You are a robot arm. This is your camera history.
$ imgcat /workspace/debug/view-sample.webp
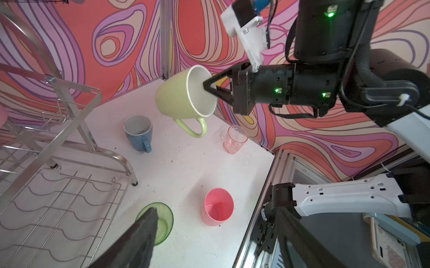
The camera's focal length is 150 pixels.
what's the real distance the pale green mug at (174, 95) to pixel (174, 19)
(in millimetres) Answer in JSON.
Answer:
{"value_mm": 605}
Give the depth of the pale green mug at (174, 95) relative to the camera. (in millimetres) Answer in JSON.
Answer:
{"value_mm": 250}
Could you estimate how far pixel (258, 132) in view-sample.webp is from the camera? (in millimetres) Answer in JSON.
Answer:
{"value_mm": 739}
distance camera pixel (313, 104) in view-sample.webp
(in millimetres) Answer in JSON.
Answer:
{"value_mm": 213}
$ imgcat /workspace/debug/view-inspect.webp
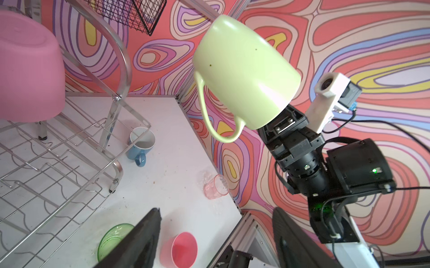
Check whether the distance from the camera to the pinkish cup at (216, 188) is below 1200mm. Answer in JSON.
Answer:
{"value": true}
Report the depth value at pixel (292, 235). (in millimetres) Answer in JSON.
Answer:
{"value_mm": 71}
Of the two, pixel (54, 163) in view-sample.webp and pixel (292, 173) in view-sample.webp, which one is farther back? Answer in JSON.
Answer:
{"value": "pixel (292, 173) in view-sample.webp"}
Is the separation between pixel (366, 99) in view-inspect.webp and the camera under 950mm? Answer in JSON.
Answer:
{"value": true}
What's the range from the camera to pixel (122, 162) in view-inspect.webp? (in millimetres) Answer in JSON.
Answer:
{"value_mm": 516}
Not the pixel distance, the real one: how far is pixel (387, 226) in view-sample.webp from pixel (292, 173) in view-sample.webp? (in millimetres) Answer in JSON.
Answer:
{"value_mm": 344}
